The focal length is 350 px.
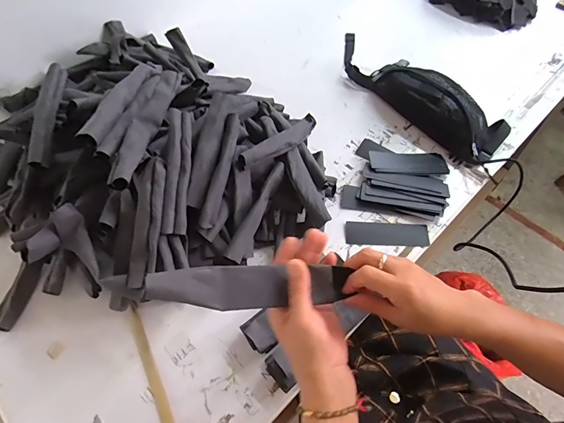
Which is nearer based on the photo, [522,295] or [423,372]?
[423,372]

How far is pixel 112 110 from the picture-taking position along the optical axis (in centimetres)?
54.3

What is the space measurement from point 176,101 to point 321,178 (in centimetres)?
28.6

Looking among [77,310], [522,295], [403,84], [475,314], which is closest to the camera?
[475,314]

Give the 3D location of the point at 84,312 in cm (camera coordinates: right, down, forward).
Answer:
(-31.1, 16.1, 59.6)

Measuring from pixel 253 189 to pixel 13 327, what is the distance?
0.432 m

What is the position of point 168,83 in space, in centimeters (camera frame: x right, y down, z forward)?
(-19.4, -22.3, 63.4)

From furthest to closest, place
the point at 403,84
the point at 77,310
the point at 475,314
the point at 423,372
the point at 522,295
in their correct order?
the point at 522,295 > the point at 403,84 > the point at 77,310 > the point at 423,372 > the point at 475,314

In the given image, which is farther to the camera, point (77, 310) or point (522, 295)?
point (522, 295)

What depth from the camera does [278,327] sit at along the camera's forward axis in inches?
14.20

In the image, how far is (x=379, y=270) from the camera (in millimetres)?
349

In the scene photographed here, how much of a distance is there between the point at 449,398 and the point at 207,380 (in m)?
0.364

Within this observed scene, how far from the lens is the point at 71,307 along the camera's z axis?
1.973ft

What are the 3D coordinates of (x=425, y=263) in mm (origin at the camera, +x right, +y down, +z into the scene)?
(594, 214, 1381)

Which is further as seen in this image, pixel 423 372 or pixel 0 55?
pixel 0 55

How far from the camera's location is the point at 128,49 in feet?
2.791

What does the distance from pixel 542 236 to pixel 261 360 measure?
1.474 meters

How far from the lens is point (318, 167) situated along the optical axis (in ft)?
2.000

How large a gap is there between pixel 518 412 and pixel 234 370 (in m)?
0.404

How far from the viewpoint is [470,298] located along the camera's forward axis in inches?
14.37

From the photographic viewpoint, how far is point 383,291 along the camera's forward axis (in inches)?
13.51

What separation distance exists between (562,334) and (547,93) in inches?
26.94

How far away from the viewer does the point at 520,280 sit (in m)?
1.376
